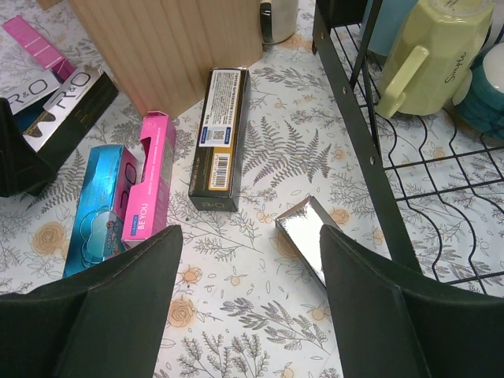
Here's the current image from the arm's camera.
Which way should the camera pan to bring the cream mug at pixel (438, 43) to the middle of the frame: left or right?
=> right
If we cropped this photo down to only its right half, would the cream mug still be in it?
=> yes
